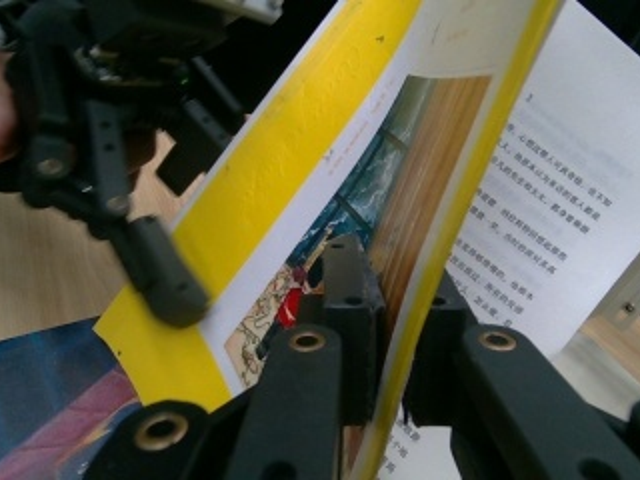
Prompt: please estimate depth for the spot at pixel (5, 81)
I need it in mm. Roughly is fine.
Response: ~189 mm

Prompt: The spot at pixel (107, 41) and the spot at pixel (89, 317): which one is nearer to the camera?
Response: The spot at pixel (107, 41)

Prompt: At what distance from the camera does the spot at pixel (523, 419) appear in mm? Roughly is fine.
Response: ~50 mm

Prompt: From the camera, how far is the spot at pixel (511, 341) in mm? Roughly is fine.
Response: ~69 mm

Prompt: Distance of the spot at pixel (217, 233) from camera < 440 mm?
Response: Yes

